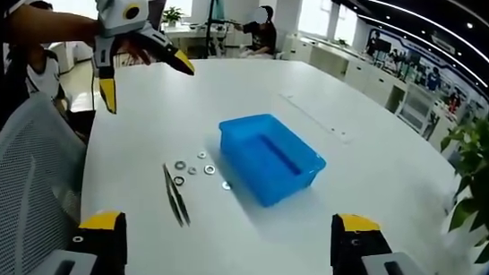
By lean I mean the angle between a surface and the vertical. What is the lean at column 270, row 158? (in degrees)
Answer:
90
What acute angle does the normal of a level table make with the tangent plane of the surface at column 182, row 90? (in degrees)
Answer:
90
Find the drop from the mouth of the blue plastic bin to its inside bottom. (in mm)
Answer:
52
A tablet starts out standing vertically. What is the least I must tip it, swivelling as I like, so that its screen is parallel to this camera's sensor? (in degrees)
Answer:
36
